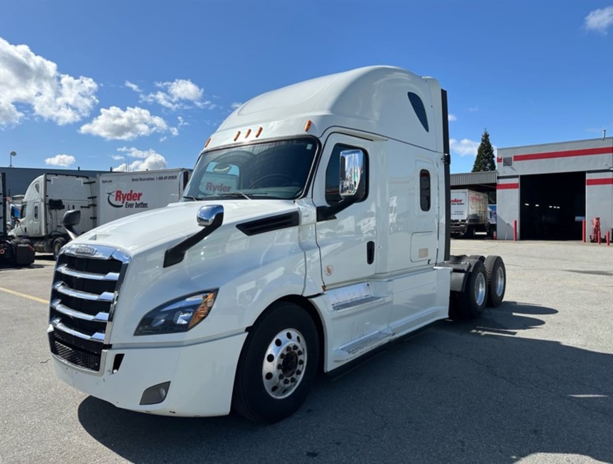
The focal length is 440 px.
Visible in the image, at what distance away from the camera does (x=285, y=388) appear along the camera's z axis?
3768 millimetres

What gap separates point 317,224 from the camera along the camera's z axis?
4109 mm

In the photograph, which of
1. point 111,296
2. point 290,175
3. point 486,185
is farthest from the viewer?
point 486,185

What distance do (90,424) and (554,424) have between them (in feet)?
12.9

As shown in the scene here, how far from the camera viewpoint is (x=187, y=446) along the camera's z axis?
3.37 m

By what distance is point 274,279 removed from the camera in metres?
3.57

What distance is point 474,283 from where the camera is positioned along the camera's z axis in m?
7.29

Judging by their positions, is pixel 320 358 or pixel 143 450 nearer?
pixel 143 450

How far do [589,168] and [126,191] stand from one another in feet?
91.3

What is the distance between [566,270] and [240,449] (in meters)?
14.0

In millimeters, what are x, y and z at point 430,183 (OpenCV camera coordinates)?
(1737, -677, 6164)

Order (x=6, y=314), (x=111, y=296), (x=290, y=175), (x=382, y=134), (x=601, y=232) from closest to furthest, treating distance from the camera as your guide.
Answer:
(x=111, y=296) < (x=290, y=175) < (x=382, y=134) < (x=6, y=314) < (x=601, y=232)

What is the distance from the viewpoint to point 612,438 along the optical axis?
3.51 metres

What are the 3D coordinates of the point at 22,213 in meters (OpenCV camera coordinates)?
(-13.58, -0.87, 21.00)

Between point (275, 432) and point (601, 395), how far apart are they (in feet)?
10.8

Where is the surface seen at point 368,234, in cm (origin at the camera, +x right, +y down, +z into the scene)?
(67, 3, 479)

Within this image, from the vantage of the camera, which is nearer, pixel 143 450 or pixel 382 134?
pixel 143 450

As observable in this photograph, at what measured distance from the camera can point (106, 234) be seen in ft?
11.9

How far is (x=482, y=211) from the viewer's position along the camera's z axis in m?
35.3

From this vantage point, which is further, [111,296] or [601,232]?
[601,232]

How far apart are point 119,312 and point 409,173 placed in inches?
153

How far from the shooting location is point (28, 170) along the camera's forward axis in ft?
202

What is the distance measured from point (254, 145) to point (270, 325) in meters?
2.00
